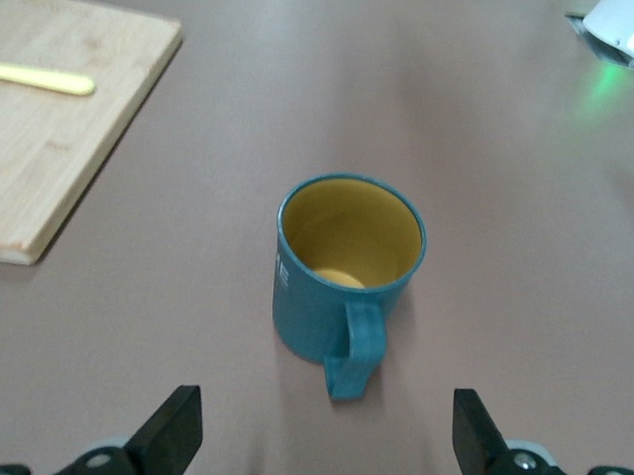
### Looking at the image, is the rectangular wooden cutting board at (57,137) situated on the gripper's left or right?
Left.

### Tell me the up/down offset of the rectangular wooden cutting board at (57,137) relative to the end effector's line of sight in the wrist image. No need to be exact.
12 cm up.

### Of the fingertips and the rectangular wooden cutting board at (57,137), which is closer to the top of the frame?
The rectangular wooden cutting board at (57,137).

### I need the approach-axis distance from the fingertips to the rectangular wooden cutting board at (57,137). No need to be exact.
17 cm.

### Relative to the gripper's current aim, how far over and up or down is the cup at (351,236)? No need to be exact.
1 cm to the right, 5 cm up.

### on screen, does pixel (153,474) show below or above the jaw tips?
Below.

